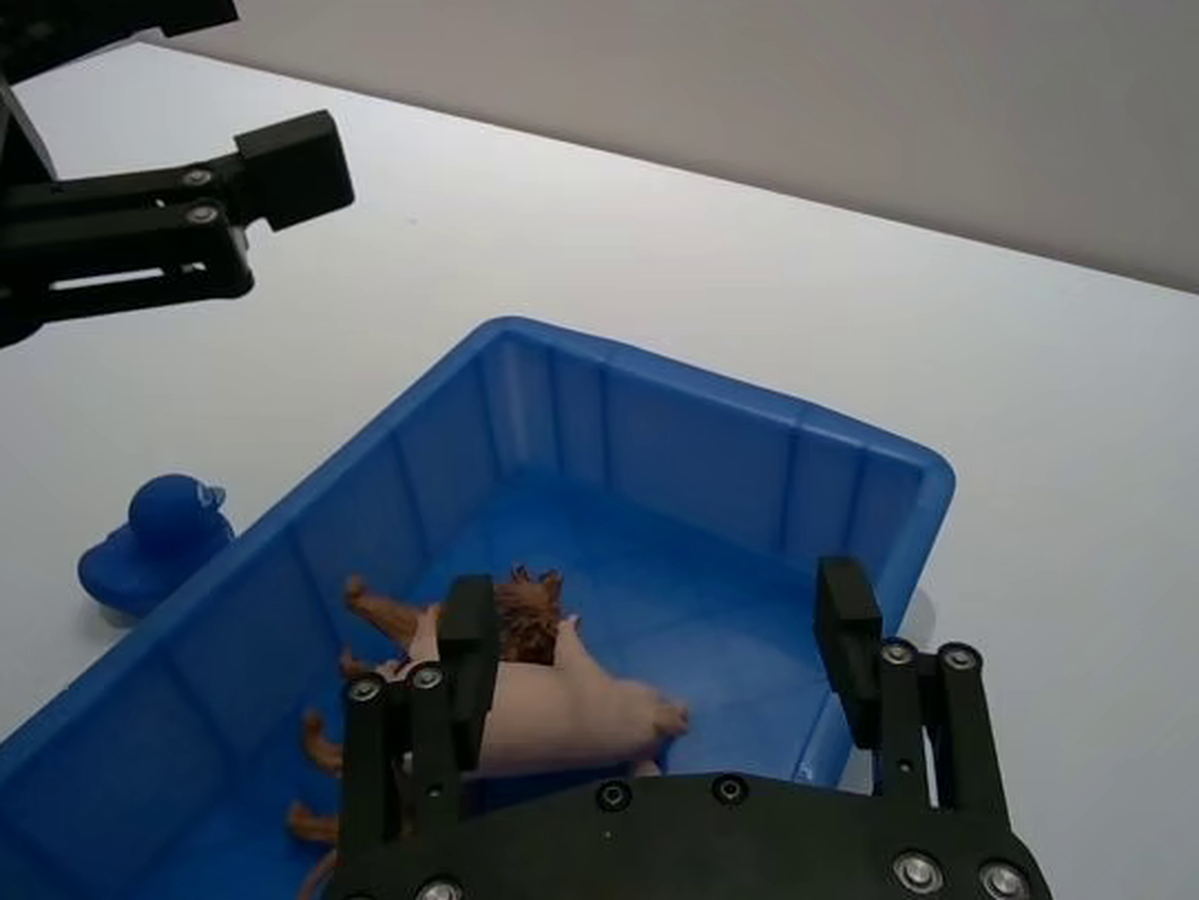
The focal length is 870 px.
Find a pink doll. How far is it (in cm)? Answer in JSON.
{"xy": [569, 708], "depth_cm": 24.1}
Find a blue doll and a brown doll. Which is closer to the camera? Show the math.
Blue doll: pixel (149, 536), depth: about 30.5 cm
Brown doll: pixel (520, 611), depth: about 27.5 cm
Compare the depths: 27.5 < 30.5
Answer: brown doll
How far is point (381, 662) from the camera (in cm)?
29.8
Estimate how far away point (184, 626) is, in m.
0.234
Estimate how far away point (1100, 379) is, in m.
0.398
